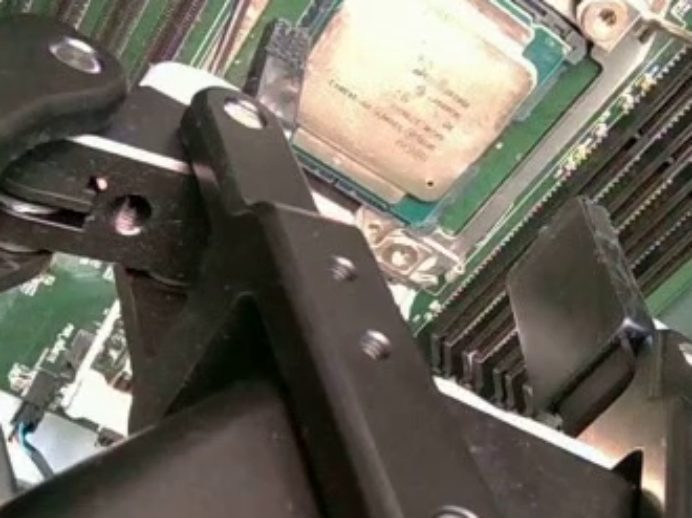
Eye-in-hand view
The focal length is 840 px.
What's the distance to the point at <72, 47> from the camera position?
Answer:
The depth is 107 millimeters.
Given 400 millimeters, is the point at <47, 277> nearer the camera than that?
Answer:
Yes
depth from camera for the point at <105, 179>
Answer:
It's 104 millimeters away.
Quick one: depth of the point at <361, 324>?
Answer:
It's roughly 84 millimeters from the lens.
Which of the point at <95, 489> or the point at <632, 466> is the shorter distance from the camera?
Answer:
The point at <95, 489> is in front.
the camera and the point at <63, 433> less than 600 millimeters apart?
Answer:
Yes
